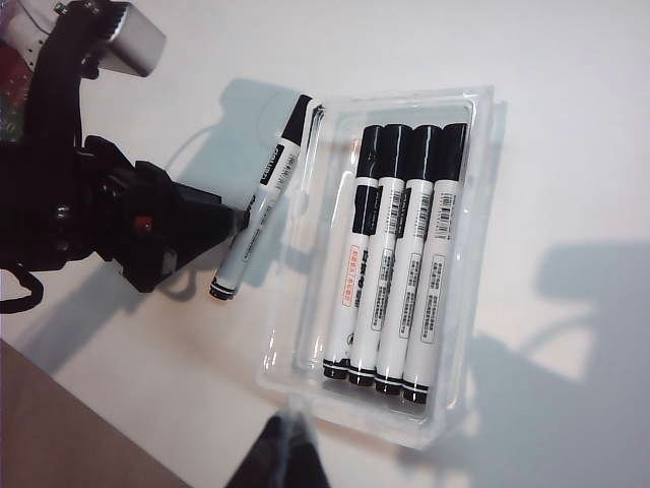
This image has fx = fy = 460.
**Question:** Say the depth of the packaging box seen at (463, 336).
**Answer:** 23.8 cm

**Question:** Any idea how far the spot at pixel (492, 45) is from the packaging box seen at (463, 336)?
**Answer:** 16.2 cm

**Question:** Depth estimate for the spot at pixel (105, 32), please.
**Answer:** 19.6 cm

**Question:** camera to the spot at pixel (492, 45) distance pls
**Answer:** 26.1 cm

